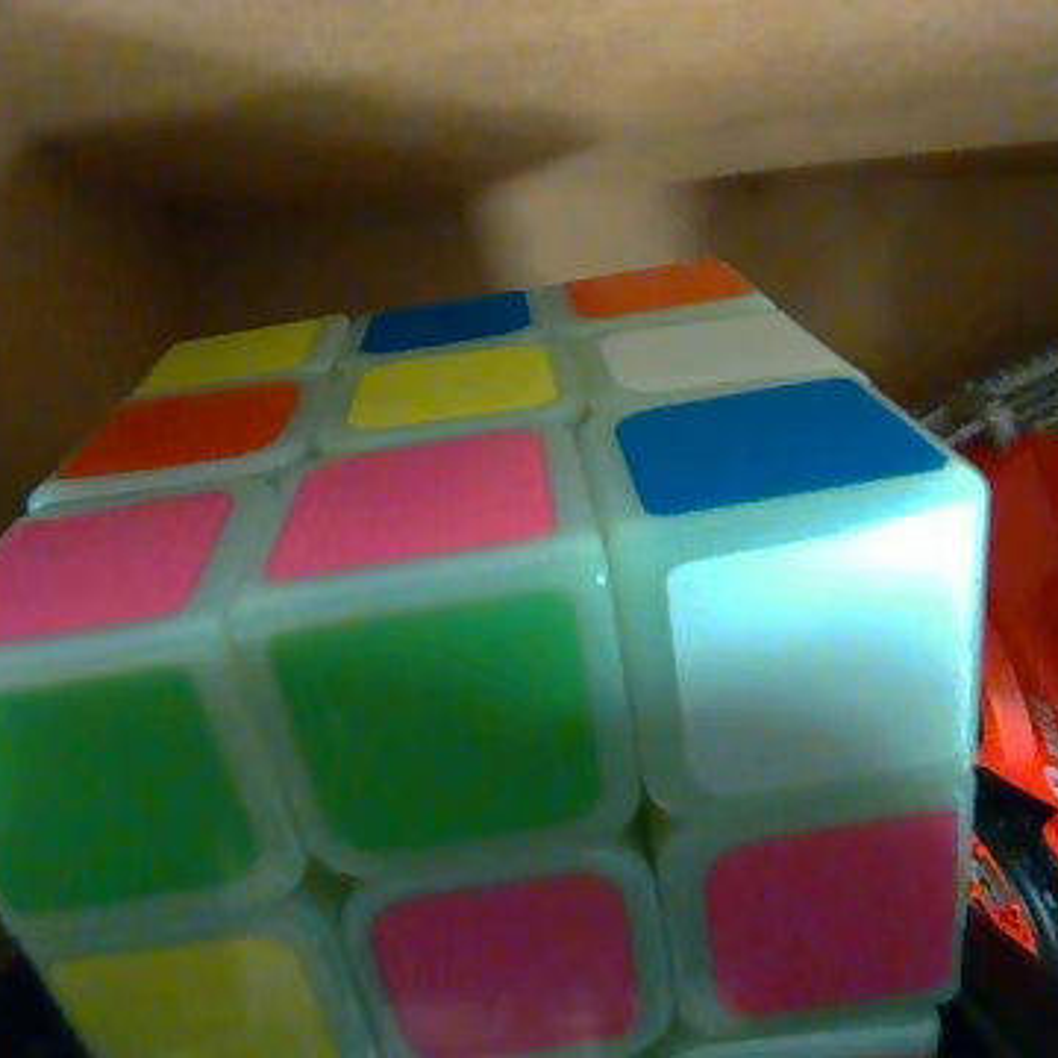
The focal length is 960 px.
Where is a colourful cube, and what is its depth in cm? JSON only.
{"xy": [54, 700], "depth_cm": 4.9}
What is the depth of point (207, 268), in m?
0.148
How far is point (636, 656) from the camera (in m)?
0.050
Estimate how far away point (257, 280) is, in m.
0.148
